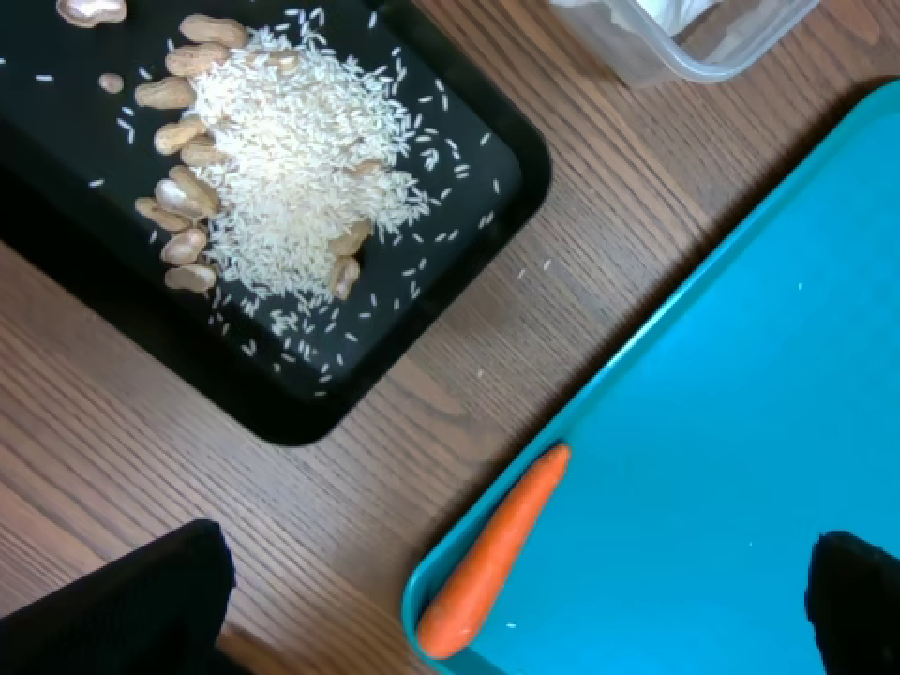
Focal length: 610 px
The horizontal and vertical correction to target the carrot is 3.3 centimeters left and 19.9 centimeters down.
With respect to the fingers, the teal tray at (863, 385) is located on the right.
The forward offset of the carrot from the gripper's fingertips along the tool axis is 15.5 centimeters.
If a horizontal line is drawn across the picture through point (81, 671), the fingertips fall above it.
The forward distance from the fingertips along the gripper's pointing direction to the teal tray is 22.4 centimeters.
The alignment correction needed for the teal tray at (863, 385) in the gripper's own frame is 19.3 centimeters right and 10.1 centimeters down.
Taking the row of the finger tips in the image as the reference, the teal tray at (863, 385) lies above it.
